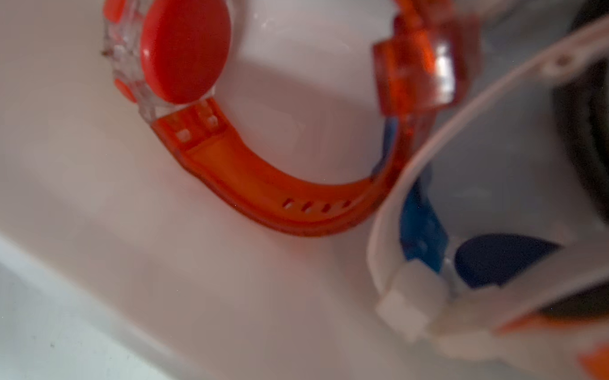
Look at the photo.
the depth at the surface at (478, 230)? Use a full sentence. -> Looking through the camera, the surface at (478, 230) is about 98 mm away.
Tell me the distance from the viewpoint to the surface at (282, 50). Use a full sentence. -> The image puts the surface at (282, 50) at a depth of 89 mm.
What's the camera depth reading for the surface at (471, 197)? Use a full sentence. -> The z-distance from the camera to the surface at (471, 197) is 96 mm.
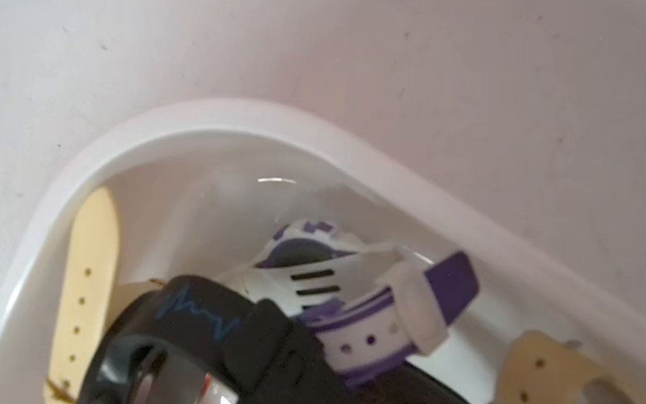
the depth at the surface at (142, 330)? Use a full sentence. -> Looking through the camera, the surface at (142, 330) is about 101 mm away.
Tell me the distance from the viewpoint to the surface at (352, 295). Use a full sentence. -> The image puts the surface at (352, 295) at a depth of 122 mm.
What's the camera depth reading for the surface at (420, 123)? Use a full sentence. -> The z-distance from the camera to the surface at (420, 123) is 146 mm.
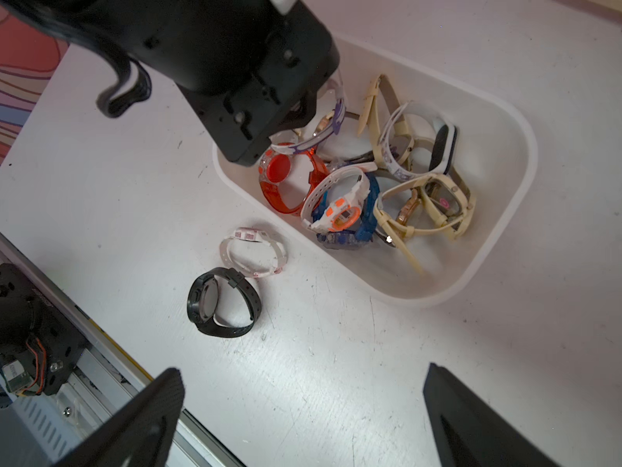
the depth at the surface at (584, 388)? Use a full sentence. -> Looking through the camera, the surface at (584, 388) is about 198 mm away.
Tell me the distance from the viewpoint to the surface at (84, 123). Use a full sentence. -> The image puts the surface at (84, 123) at a depth of 396 mm.
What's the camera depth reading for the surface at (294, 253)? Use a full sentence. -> The z-distance from the camera to the surface at (294, 253) is 275 mm.
